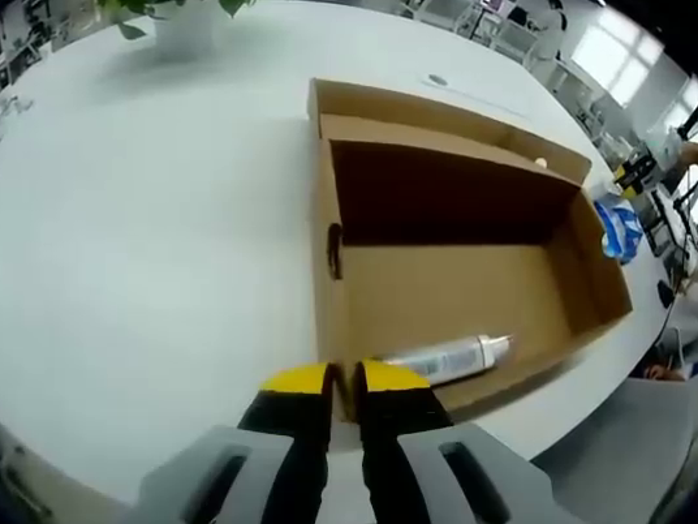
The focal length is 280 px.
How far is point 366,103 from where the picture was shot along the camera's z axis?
0.274m

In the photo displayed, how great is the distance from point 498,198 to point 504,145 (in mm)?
193

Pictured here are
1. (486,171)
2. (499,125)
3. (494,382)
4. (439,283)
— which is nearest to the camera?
(494,382)

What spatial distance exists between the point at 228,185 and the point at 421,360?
0.706ft

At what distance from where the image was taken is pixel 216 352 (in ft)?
0.555

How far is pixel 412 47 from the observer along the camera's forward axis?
507 millimetres

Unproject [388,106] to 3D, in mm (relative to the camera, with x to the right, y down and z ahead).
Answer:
(47, -180, 282)

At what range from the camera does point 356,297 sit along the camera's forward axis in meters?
0.198

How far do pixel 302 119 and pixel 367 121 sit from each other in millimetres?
79

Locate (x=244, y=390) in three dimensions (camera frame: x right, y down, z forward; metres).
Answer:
(-0.070, 0.088, 0.163)

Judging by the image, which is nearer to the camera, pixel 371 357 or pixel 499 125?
pixel 371 357

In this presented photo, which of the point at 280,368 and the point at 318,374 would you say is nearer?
the point at 318,374

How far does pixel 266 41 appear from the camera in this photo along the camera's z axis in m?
0.391

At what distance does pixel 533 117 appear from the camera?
48.8 cm

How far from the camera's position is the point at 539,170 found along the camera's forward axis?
0.679ft

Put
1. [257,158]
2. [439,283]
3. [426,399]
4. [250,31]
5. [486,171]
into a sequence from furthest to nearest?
[250,31] > [257,158] > [439,283] > [486,171] > [426,399]

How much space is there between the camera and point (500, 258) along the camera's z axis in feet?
0.819

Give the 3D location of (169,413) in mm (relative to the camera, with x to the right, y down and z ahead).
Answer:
(-124, 110, 141)

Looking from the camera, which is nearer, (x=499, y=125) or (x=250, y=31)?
(x=499, y=125)

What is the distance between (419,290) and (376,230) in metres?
0.063

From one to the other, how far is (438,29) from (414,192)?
3.301 feet

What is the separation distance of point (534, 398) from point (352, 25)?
82.6 centimetres

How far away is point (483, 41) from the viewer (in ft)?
7.095
